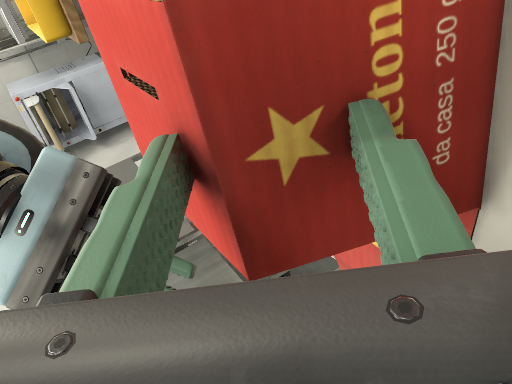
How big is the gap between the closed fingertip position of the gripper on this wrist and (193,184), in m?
0.04

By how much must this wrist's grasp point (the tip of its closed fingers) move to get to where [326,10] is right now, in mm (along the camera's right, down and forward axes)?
(16, -35, -28)

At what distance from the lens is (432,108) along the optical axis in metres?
0.15

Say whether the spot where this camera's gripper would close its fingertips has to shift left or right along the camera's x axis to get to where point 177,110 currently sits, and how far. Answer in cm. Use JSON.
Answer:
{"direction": "left", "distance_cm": 2.9}

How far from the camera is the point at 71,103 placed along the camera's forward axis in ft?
16.56

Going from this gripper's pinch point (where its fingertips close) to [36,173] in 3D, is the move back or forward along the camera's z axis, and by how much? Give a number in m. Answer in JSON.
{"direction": "forward", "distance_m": 0.155}

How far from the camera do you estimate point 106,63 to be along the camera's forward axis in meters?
0.20

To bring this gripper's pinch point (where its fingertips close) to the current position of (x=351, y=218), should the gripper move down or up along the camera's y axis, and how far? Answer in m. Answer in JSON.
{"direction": "down", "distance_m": 0.027}

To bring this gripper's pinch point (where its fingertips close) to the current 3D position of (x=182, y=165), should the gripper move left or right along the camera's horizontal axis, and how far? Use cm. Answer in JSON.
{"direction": "left", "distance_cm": 2.8}

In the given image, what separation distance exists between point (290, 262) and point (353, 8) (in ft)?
0.30

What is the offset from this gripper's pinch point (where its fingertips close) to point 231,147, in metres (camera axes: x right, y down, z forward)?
(-0.011, 0.003, -0.017)

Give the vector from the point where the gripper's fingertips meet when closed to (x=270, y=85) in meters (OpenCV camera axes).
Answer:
(0.001, -0.015, -0.022)

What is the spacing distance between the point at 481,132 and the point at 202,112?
11.2cm

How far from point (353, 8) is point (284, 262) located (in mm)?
92

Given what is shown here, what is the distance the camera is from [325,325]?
0.06 meters

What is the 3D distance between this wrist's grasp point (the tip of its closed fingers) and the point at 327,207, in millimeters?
34

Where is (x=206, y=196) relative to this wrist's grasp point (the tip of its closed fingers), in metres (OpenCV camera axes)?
(-0.022, 0.019, 0.008)

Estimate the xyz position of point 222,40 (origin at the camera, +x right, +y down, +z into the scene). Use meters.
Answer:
(-0.009, -0.041, 0.118)

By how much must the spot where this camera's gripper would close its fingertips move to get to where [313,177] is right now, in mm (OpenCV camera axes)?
(16, 12, 0)

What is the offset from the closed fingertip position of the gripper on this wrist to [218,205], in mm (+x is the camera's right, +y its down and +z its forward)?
(-17, 22, 0)
